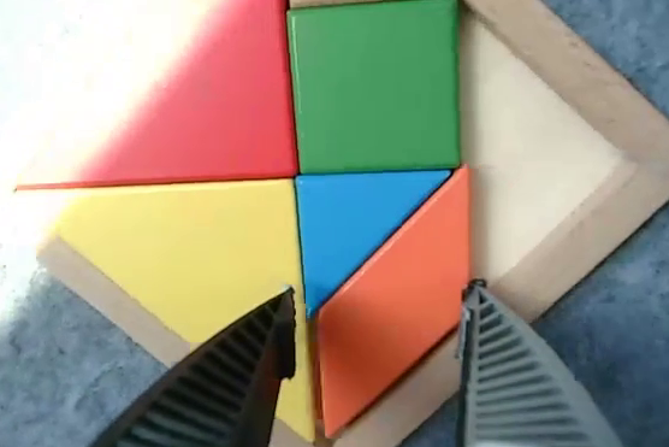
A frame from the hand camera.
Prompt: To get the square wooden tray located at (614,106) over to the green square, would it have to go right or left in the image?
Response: Left.

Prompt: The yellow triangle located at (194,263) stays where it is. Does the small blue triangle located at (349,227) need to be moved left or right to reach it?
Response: Left.

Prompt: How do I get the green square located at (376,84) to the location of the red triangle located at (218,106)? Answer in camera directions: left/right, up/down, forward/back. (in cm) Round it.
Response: Left: 3 cm, then down: 0 cm, then forward: 1 cm.

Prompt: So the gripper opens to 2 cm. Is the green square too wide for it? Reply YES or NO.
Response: YES.

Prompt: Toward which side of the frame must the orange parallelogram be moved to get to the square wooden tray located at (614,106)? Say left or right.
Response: Right.

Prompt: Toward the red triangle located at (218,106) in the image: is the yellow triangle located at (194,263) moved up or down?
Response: Up.

